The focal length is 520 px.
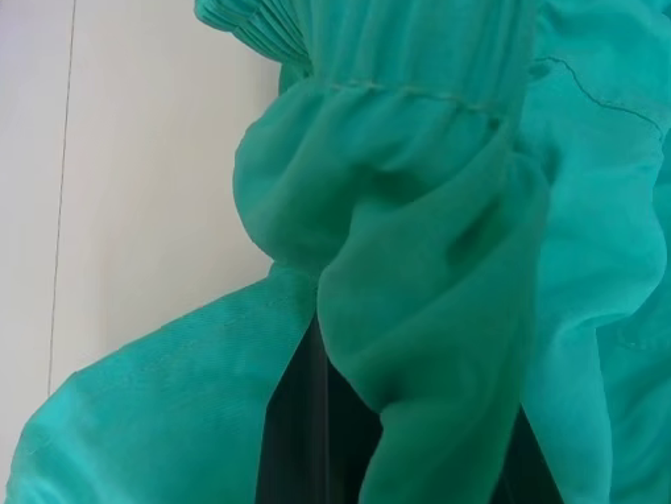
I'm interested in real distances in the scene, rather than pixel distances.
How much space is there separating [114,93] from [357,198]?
0.21 meters

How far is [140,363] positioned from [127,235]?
104 millimetres

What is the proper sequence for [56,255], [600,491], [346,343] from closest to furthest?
1. [346,343]
2. [600,491]
3. [56,255]

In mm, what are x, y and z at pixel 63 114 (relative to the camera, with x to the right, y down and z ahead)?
(-130, -66, 244)

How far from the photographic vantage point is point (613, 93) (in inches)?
4.10

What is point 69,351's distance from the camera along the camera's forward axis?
18.5 cm

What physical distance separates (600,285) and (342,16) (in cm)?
6.9

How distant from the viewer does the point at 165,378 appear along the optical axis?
102 millimetres

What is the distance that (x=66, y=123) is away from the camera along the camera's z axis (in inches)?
9.45

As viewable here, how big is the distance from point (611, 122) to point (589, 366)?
0.05m

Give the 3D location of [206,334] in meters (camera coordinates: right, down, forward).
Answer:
(-0.026, 0.017, 0.105)

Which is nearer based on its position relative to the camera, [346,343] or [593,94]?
[346,343]

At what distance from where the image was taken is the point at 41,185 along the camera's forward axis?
0.750ft

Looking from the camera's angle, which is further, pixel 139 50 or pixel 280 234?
pixel 139 50

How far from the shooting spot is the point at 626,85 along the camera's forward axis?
106 millimetres

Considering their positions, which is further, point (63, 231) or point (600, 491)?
point (63, 231)

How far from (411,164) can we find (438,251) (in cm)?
1.2

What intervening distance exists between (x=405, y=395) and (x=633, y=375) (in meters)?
0.07

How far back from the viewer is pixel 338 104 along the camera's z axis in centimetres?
6.8

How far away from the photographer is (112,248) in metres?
0.20

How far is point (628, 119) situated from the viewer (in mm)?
104

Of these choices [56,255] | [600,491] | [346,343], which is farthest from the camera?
[56,255]

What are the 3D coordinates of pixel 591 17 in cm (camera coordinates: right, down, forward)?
(5.3, -4.9, 10.6)
